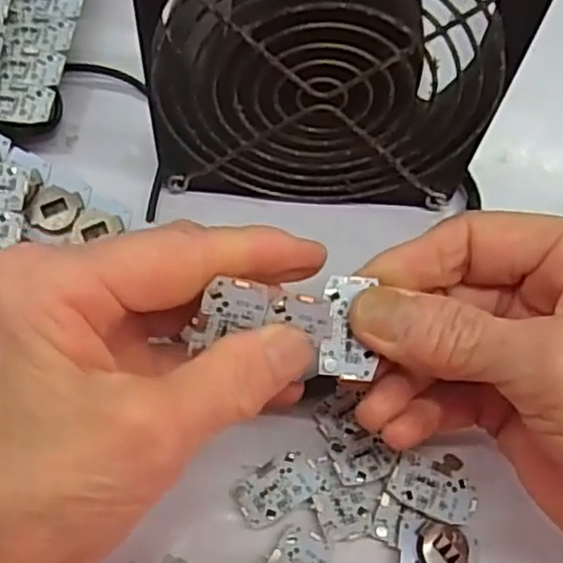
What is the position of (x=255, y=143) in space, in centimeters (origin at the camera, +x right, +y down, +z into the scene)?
(-1.0, -4.9, 26.1)

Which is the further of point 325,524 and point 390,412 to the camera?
point 325,524

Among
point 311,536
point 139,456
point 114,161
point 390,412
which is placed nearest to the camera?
point 139,456

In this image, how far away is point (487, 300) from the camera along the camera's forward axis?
216mm

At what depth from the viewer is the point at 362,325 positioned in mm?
195

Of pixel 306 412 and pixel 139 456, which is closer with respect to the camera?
pixel 139 456

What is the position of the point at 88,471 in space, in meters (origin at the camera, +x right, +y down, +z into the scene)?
(-0.043, 0.042, 0.146)

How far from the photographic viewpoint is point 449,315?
0.614ft

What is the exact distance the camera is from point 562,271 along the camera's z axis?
0.640 ft

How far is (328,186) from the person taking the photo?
0.922ft

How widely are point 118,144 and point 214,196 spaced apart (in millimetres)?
52

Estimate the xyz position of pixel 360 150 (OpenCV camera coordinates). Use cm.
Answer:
(2.8, -4.6, 26.2)

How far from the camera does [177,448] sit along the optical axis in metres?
0.154

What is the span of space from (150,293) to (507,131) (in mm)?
205

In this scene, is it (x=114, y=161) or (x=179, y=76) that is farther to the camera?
(x=114, y=161)

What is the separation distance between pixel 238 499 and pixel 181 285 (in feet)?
0.298

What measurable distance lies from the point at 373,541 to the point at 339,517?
15 mm

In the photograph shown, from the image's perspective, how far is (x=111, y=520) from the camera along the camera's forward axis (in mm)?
153

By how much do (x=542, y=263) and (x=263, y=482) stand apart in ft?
0.367

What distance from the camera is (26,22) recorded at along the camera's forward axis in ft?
0.969

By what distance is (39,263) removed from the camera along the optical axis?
0.158 meters

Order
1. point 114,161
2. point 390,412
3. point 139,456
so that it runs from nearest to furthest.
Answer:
point 139,456 → point 390,412 → point 114,161
